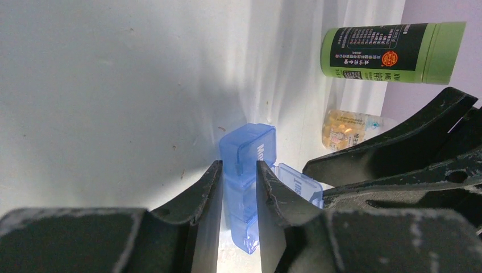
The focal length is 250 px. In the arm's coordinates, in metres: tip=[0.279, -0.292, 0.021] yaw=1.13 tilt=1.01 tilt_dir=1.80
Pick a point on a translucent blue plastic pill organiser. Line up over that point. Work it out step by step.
Translucent blue plastic pill organiser: pixel (249, 145)
Going straight down, the gripper lands at: (240, 168)
Offset right in the picture ≈ 0.002 m
Offset up in the picture ≈ 0.015 m
Picture right, in the arm's axes = (cos(yaw), sin(yaw)) = (cos(1.13), sin(1.13)) = (0.427, 0.904)
Picture up, in the arm's axes = (-sin(yaw), cos(yaw)) = (-0.904, 0.427)
Move = offset right × picture right + offset up × picture up = 0.002 × (0.427, 0.904) + 0.015 × (-0.904, 0.427) = (-0.013, 0.008) m
Goal = tip + move = (0.279, -0.292) + (-0.013, 0.008) = (0.266, -0.284) m
Length of the move = √((-0.013)² + 0.008²) = 0.015 m
Already lined up (within 0.02 m)? 0.015 < 0.02, so yes
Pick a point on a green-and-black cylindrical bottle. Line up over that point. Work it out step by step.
Green-and-black cylindrical bottle: pixel (392, 52)
Going straight down, the gripper lands at: (240, 168)
Offset right in the picture ≈ 0.144 m
Offset up in the picture ≈ 0.068 m
Picture right, in the arm's axes = (cos(yaw), sin(yaw)) = (cos(1.13), sin(1.13)) = (0.427, 0.904)
Picture up, in the arm's axes = (-sin(yaw), cos(yaw)) = (-0.904, 0.427)
Move = offset right × picture right + offset up × picture up = 0.144 × (0.427, 0.904) + 0.068 × (-0.904, 0.427) = (0.000, 0.159) m
Goal = tip + move = (0.279, -0.292) + (0.000, 0.159) = (0.279, -0.133) m
Length of the move = √(0.000² + 0.159²) = 0.159 m
Already lined up (within 0.02 m)? 0.159 ≥ 0.02, so no
